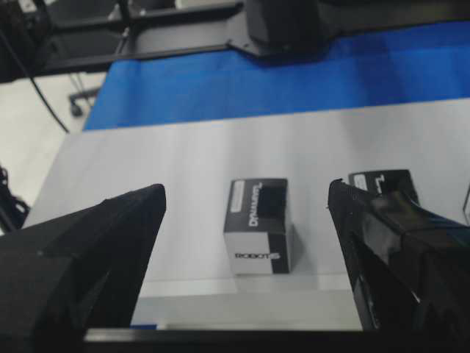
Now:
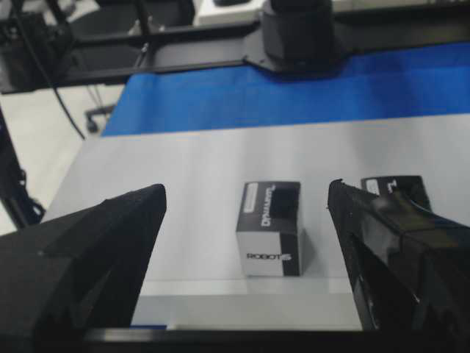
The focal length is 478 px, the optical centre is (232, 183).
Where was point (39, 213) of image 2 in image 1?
[23, 211]
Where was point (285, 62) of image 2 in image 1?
[269, 45]
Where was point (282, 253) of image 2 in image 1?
[270, 252]
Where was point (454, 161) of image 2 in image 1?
[442, 150]
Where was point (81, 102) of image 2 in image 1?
[63, 86]
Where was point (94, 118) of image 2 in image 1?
[77, 101]
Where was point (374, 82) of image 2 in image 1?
[360, 66]
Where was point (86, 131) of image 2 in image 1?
[69, 118]
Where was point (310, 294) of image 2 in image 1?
[300, 292]
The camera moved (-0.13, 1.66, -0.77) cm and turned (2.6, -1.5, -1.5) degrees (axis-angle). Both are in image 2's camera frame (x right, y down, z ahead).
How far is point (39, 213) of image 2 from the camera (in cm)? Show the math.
Same point in image 1: (23, 211)
Lens distortion: small
With the camera's turn undone = (23, 211) rotated by (-2.6, 1.5, 1.5) degrees = (36, 227)
Parallax in y = 227 - 213 = 14 px
Pixels from centre = 227 - 183 = 44 px
Depth = (focal length * move down - pixels from centre * move ahead) / parallax = (478 * 1.66 - 44 * (-0.77)) / 14 = (793.48 - (-33.88)) / 14 = 827.36 / 14 = 59.1 cm
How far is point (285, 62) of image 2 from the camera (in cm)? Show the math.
Same point in image 1: (269, 45)
Lens distortion: small
With the camera's turn undone = (269, 45) rotated by (-2.6, 1.5, 1.5) degrees = (284, 69)
Parallax in y = 69 - 62 = 7 px, too small to triangulate
Estimated depth ≈ 81.2 cm
